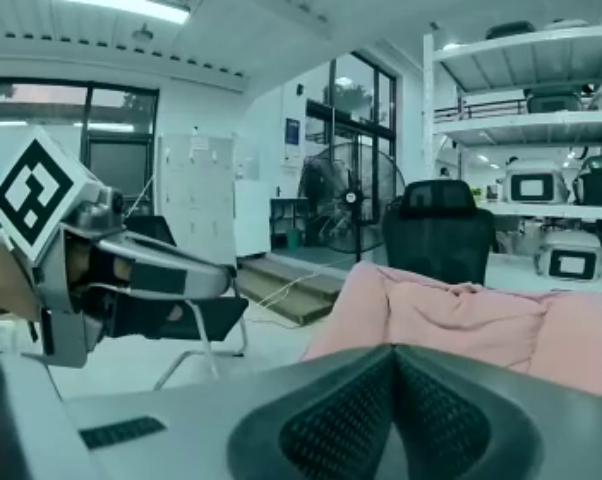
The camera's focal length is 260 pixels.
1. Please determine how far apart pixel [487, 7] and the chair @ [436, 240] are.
Roughly 200 centimetres in a straight line.
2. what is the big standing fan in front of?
the glass doors and windows
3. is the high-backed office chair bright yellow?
no, it's black
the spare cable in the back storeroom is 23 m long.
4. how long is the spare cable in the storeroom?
23 m
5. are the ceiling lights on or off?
they're on
